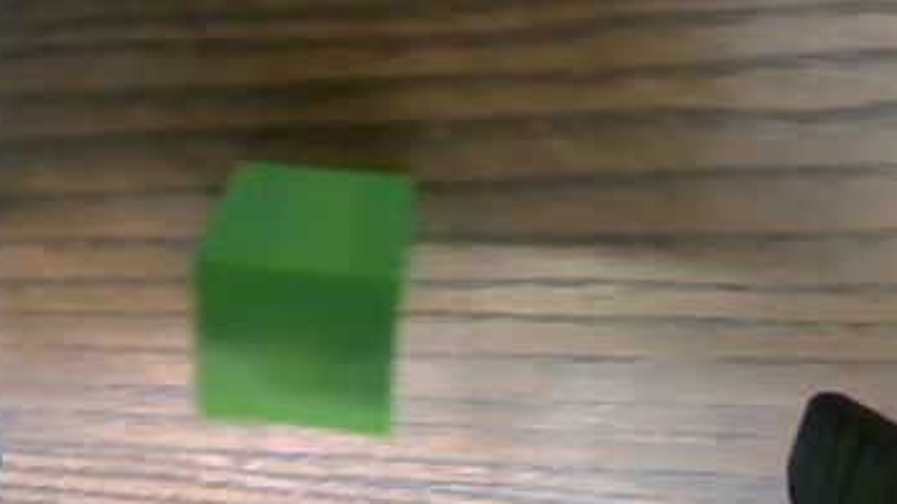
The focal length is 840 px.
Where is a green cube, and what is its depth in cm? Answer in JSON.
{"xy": [301, 250], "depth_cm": 10.1}
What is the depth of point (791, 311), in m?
0.13
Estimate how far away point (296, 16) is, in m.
0.11
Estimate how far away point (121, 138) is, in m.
0.12
